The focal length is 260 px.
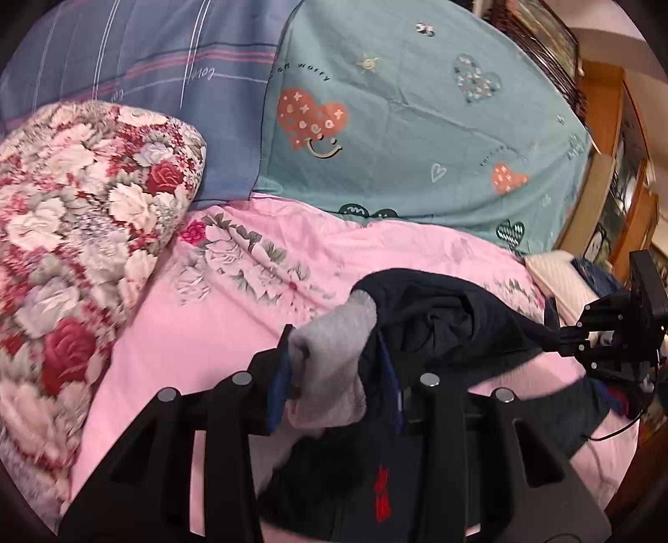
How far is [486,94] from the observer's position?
477 millimetres

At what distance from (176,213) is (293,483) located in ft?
1.242

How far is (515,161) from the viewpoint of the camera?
58.5 cm

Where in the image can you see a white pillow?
(555, 276)

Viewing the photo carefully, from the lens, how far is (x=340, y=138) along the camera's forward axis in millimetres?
509

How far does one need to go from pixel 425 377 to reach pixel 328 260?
351 mm

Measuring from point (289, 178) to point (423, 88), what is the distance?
1.276 ft

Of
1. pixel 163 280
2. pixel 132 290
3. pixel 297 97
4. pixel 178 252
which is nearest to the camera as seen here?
pixel 132 290

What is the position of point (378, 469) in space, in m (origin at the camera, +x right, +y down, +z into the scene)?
(0.039, 0.179, 0.172)

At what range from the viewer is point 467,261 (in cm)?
55.5

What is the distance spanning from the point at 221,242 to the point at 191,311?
5.67 inches

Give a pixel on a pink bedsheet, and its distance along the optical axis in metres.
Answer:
(209, 334), 0.261 metres

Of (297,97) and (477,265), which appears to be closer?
(297,97)

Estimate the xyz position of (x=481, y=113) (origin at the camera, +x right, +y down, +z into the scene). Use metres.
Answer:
(0.386, -0.400, 0.506)

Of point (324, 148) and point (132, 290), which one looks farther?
point (324, 148)

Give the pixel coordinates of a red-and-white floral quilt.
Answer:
(84, 230)

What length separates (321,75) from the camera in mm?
422

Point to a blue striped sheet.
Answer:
(146, 63)

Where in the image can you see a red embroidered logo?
(382, 493)

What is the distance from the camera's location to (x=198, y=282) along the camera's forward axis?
0.311 m

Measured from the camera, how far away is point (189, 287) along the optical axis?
0.981 feet

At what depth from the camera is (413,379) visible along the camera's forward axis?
7.7 centimetres
